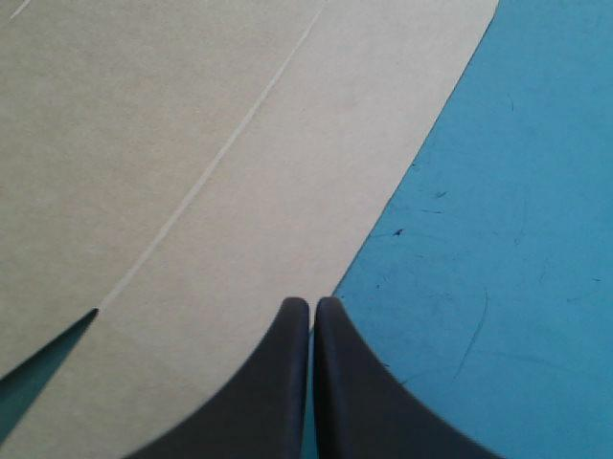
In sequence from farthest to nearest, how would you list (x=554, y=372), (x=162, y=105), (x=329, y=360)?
1. (x=162, y=105)
2. (x=554, y=372)
3. (x=329, y=360)

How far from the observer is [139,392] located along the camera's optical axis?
232 mm

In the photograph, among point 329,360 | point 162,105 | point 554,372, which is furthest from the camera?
point 162,105

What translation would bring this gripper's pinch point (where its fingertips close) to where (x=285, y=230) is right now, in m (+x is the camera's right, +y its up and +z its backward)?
(-0.012, 0.019, -0.136)

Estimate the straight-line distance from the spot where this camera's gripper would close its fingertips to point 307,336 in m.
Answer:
0.022

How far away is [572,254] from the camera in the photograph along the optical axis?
251mm

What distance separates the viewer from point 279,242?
0.256 m

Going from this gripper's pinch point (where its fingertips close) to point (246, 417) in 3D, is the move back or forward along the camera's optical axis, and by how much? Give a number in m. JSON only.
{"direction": "back", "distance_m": 0.053}

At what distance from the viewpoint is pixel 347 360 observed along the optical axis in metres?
0.088

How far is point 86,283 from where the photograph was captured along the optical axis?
25.1cm

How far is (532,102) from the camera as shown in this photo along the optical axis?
0.922 feet

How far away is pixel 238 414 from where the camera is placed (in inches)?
2.75

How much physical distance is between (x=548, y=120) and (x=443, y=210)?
85 millimetres

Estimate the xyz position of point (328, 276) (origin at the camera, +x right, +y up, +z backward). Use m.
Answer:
(0.012, -0.037, -0.248)

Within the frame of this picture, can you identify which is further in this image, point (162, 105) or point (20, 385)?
point (162, 105)

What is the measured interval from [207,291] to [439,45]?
204 millimetres

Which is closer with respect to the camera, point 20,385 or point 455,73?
point 20,385

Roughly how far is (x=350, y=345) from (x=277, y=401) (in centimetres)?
2.4

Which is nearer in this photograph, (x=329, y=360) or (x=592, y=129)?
(x=329, y=360)

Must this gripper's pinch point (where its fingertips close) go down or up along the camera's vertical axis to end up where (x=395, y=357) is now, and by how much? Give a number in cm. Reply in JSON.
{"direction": "down", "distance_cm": 4.2}

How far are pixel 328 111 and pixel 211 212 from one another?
9.2 centimetres

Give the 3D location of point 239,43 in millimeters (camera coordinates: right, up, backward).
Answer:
(-42, 104, -302)

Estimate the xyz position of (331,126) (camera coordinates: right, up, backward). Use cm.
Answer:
(1.6, 4.8, -28.0)

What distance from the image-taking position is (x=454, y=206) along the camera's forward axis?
0.261 meters

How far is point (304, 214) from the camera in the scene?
0.261m

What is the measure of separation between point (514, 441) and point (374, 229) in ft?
0.389

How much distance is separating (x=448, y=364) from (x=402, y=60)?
17.9cm
